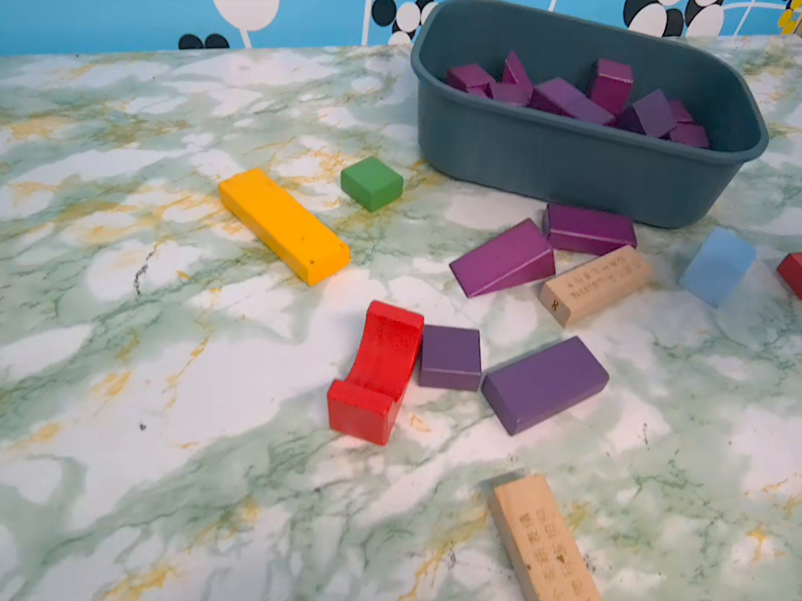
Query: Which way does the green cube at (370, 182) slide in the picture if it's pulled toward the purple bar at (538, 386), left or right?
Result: Right
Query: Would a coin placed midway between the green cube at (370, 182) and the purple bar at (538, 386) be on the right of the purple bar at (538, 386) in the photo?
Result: No
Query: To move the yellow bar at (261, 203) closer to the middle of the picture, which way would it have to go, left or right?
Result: Right
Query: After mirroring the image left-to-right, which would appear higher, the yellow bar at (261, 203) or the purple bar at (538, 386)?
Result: The yellow bar
